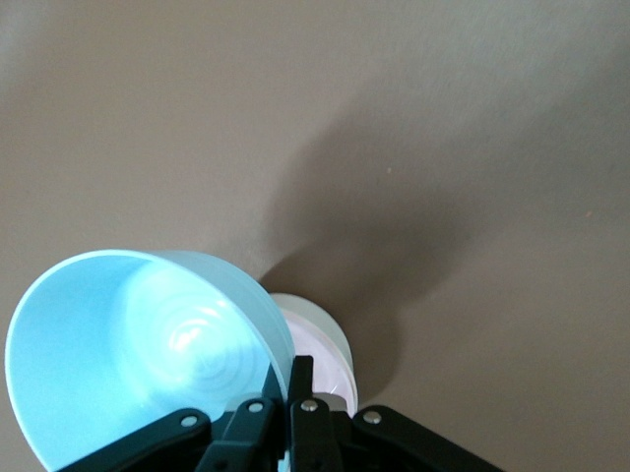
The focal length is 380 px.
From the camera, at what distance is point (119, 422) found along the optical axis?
0.174 meters

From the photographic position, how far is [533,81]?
0.650ft

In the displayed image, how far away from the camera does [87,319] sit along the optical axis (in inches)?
6.51

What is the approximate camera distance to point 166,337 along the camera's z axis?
0.588 feet

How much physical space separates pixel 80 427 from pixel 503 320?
0.232 meters

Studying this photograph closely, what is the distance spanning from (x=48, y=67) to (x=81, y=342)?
0.211 m

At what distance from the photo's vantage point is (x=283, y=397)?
0.129 meters

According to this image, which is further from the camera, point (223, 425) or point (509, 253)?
point (509, 253)

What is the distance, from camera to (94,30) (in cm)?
25.0

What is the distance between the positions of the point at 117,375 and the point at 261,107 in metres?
0.169

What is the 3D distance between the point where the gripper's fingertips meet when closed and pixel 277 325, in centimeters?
3.4

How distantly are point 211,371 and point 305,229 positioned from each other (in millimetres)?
108

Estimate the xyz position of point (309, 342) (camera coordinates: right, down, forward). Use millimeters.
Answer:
(-4, 59, 215)

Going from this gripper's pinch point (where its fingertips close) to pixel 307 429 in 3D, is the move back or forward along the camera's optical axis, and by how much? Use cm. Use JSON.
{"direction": "back", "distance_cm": 6.1}

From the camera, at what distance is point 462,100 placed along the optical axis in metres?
0.209

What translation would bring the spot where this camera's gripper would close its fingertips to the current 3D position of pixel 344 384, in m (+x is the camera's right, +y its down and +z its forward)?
(0.026, 0.022, 0.047)

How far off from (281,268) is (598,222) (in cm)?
19.0

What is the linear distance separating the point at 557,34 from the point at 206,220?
231 mm

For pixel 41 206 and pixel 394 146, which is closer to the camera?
pixel 394 146

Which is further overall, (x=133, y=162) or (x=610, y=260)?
(x=133, y=162)

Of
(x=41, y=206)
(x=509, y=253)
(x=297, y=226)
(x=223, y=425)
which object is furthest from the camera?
(x=41, y=206)

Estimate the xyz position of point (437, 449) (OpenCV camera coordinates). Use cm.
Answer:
(3.0, 5.3, 9.5)

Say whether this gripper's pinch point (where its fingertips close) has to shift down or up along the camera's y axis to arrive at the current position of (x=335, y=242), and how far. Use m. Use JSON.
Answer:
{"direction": "up", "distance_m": 0.057}

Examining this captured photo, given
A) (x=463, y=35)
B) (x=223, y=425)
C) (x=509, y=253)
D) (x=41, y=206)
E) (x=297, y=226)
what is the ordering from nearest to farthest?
(x=223, y=425) → (x=463, y=35) → (x=509, y=253) → (x=297, y=226) → (x=41, y=206)

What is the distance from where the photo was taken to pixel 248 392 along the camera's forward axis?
0.598 feet

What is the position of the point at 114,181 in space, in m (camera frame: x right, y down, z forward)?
(-0.147, -0.041, 0.275)

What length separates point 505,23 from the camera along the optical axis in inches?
7.66
